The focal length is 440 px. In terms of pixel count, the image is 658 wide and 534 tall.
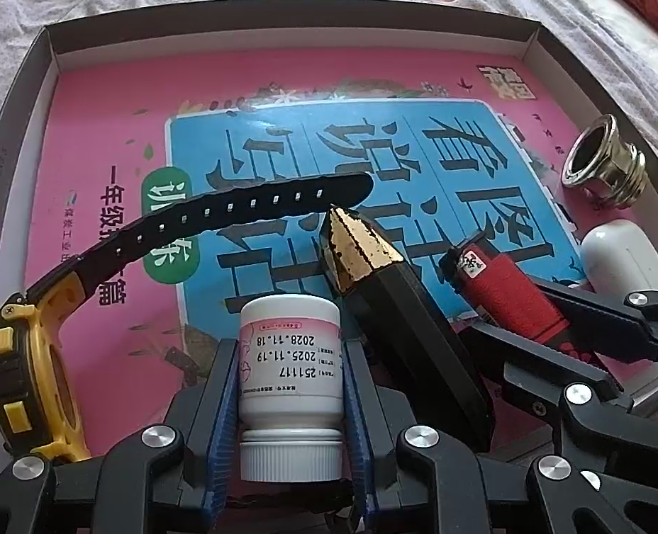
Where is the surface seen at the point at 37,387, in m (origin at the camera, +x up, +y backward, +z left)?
(-0.028, -0.080, 0.064)

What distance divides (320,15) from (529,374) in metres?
0.197

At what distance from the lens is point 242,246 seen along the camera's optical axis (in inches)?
5.92

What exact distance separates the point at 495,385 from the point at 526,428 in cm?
2.0

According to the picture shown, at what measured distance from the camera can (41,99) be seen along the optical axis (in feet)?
0.518

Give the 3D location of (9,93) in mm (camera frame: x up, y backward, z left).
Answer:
(69, -131, 128)

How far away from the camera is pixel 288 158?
174mm

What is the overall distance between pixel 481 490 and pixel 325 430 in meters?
0.042

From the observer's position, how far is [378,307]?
0.126m

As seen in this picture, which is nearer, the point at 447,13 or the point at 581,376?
the point at 581,376

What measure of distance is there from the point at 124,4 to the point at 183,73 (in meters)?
0.111

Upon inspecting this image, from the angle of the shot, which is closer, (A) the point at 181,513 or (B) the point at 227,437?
(A) the point at 181,513

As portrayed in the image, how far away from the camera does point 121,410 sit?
0.380ft

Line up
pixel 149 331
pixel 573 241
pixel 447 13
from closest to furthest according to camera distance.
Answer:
1. pixel 149 331
2. pixel 573 241
3. pixel 447 13

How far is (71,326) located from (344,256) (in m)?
0.091

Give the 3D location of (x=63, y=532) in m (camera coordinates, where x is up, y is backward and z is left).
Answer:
(-0.052, -0.061, 0.049)

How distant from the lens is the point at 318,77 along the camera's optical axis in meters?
0.205

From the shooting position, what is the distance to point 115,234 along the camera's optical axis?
0.375ft

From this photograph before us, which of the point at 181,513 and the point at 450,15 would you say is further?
the point at 450,15

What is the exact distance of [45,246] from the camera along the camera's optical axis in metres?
0.136

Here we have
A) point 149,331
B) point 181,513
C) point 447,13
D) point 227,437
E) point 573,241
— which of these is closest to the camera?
point 181,513

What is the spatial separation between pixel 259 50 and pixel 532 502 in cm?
22.4

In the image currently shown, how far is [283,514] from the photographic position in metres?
0.111
